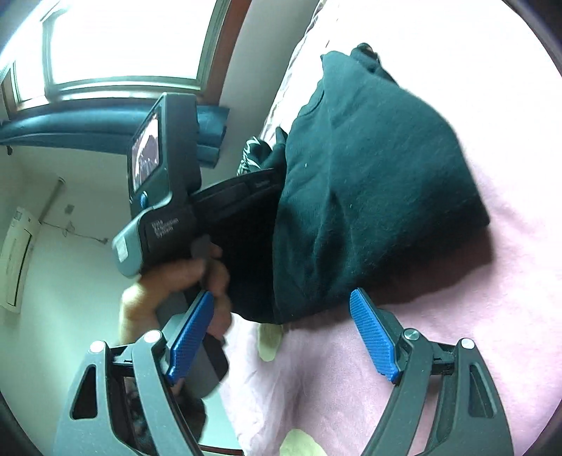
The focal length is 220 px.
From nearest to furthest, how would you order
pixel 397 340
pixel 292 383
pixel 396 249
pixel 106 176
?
pixel 397 340 < pixel 396 249 < pixel 292 383 < pixel 106 176

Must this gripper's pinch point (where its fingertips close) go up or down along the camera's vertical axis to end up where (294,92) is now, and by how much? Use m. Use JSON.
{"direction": "up", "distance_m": 0.337}

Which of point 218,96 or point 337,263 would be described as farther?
point 218,96

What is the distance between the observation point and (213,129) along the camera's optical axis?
0.73m

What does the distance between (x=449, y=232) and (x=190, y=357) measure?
0.416 ft

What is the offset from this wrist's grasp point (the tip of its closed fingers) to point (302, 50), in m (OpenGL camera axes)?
(0.051, 0.488, -0.254)

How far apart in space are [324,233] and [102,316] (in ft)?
4.46

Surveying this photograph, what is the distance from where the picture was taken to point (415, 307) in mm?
95

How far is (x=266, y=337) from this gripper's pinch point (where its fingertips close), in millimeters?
205

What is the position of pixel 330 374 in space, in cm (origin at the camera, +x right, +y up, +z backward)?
(3.9, -10.9, -14.4)

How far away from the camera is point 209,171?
104.9 cm

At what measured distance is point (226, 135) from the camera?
86.1cm

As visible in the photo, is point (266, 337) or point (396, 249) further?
point (266, 337)

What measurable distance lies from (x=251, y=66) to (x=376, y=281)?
0.80 meters

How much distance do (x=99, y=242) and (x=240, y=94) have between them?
1.21 meters

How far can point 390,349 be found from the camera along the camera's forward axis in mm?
65

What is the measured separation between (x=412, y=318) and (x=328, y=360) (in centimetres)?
8.6

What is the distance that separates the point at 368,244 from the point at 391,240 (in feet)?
0.04

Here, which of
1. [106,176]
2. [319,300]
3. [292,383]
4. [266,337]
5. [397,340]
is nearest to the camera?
[397,340]

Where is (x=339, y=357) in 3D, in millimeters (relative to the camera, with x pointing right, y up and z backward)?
(44, -91, -141)

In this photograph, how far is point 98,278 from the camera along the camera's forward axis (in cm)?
94.2

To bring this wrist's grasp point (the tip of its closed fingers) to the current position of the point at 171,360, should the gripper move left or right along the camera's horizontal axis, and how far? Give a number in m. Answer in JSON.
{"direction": "left", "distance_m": 0.040}

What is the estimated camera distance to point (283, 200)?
0.17 meters

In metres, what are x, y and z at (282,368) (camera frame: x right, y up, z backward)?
(0.001, -0.161, -0.230)

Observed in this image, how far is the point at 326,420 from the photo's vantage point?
0.13m

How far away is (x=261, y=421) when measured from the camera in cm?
24.9

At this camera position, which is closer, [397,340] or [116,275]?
[397,340]
